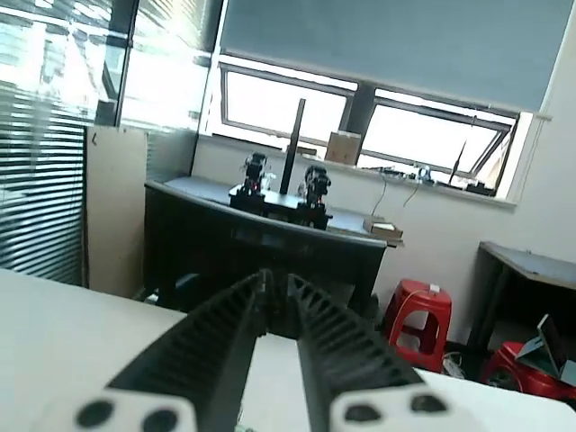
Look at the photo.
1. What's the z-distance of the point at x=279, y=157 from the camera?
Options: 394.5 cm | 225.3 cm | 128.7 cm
225.3 cm
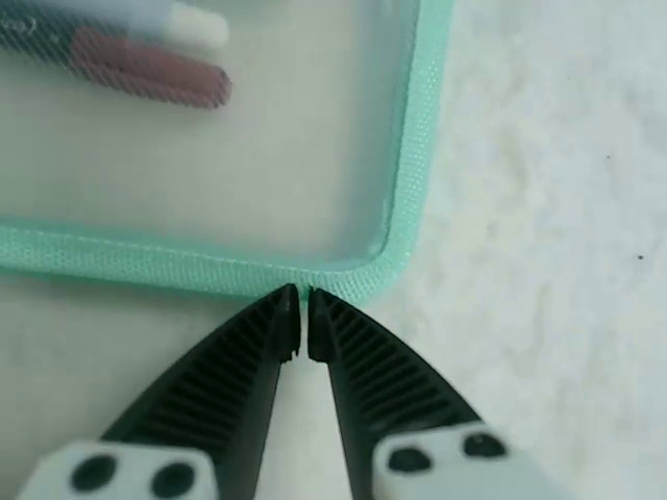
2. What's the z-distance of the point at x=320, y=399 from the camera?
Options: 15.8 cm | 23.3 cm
15.8 cm
